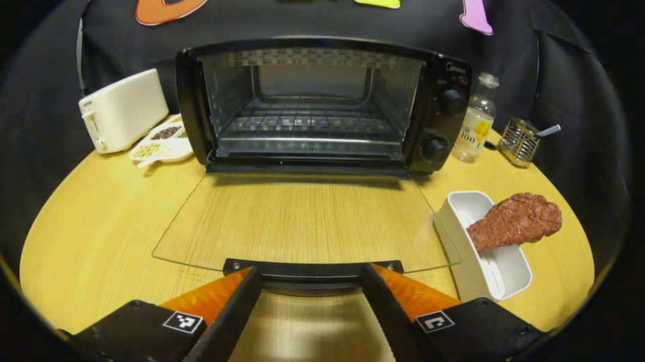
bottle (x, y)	(476, 118)
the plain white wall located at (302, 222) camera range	Not visible
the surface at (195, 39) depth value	37.6cm
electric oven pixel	(317, 107)
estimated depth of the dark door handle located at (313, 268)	15.1cm
